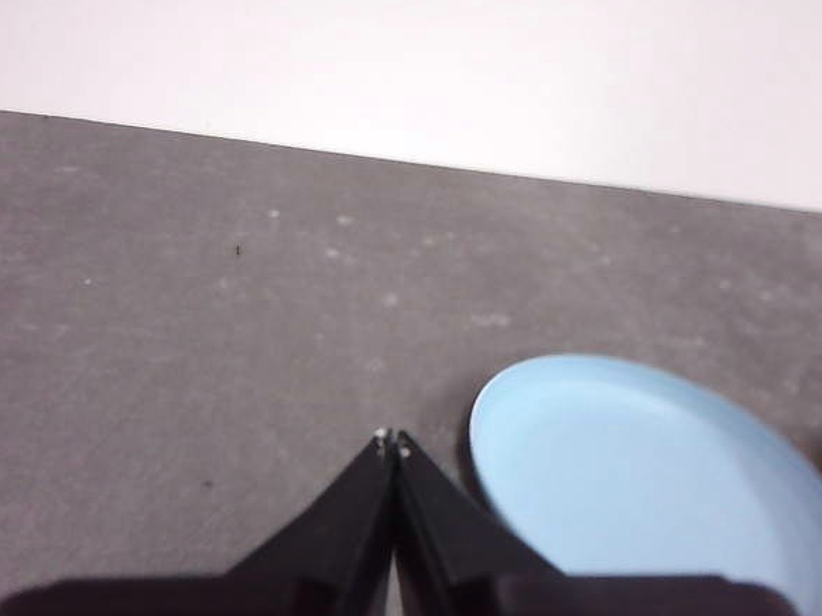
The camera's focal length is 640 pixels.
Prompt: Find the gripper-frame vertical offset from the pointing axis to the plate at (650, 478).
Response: That's 13.4 cm down, gripper frame.

